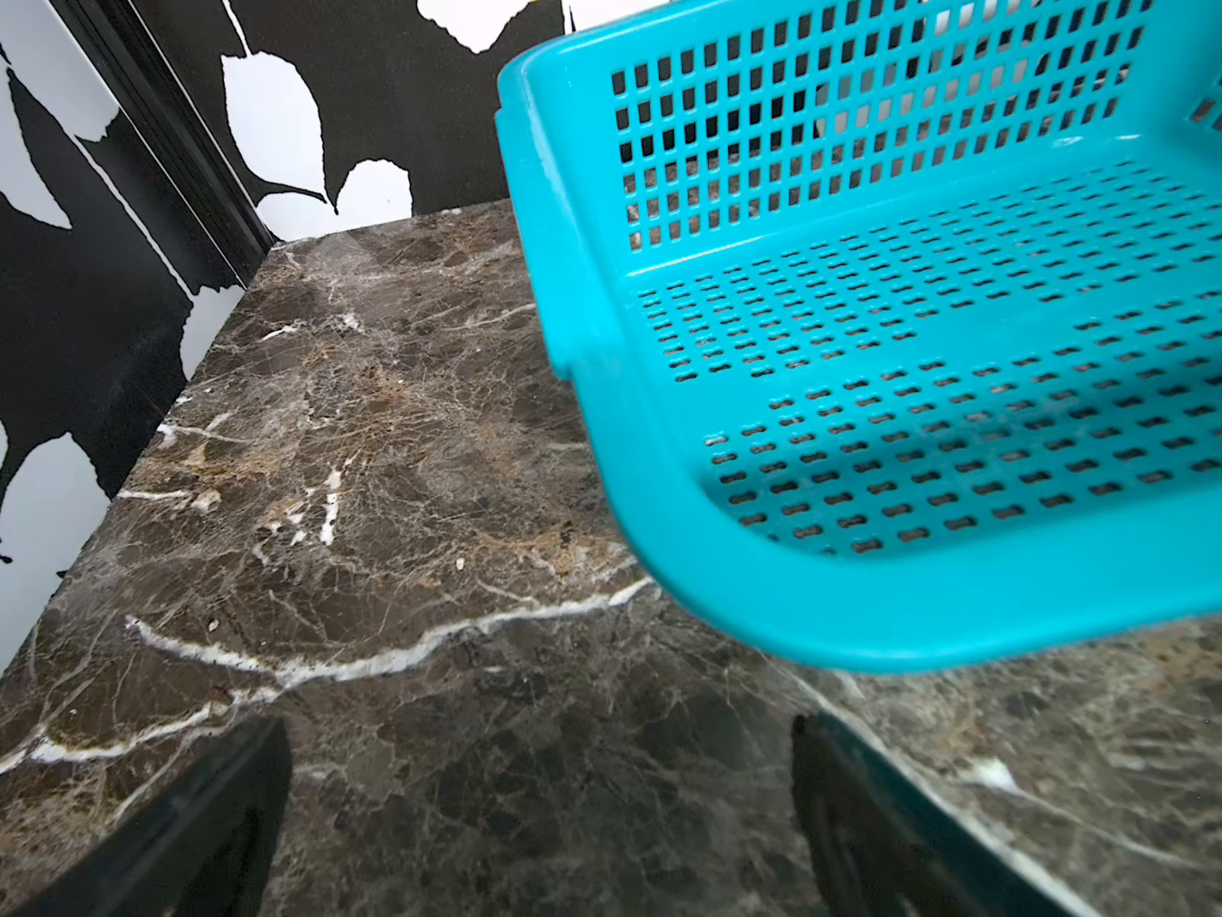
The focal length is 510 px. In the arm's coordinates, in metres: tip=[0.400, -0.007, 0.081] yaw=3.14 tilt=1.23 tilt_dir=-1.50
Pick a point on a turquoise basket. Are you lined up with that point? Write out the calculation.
Turquoise basket: at (903, 240)
Going straight down, the gripper lands at: (583, 809)
Gap right in the image ≈ 0.177 m
Gap up in the image ≈ 0.214 m
Image right, in the arm's axes = (cos(yaw), sin(yaw)) = (cos(3.14), sin(3.14)) = (-1.000, 0.002)
Image up, in the arm's axes = (-sin(yaw), cos(yaw)) = (-0.002, -1.000)
Move = gap right · image right + gap up · image up = 0.177 · (-1.000, 0.002) + 0.214 · (-0.002, -1.000) = (-0.177, -0.214) m
Goal = tip + move = (0.400, -0.007) + (-0.177, -0.214) = (0.223, -0.221) m
Distance to move = √((-0.177)² + (-0.214)²) = 0.278 m
Lined up (within 0.02 m)? 0.278 ≥ 0.02, so no
